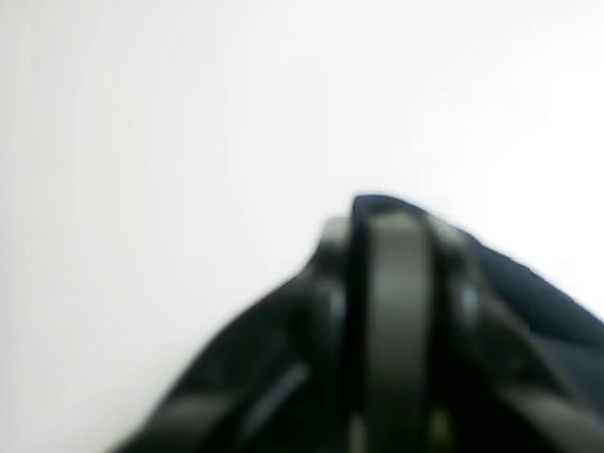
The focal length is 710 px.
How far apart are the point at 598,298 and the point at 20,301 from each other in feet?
0.512

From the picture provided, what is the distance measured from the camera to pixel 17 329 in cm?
19.6

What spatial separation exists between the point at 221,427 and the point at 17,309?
139mm

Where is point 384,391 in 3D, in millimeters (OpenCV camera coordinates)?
(12, 24, 99)

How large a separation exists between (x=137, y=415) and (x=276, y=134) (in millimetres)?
88

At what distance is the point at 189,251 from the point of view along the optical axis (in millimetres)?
199

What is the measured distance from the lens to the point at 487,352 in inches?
3.50

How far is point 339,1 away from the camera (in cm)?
22.6

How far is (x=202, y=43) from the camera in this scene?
22.6cm

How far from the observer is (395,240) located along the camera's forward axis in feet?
0.356

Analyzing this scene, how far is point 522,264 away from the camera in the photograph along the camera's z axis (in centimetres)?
18.7

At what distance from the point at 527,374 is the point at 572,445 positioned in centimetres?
1.5

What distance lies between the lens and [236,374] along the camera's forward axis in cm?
8.7

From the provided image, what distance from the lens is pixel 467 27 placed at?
8.58 inches

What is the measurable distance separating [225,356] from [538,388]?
0.040 metres

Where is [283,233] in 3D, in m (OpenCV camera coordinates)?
(-0.005, 0.003, 0.198)

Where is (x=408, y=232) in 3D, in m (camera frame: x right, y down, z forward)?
(0.017, 0.001, 0.110)

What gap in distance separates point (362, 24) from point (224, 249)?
0.268 ft
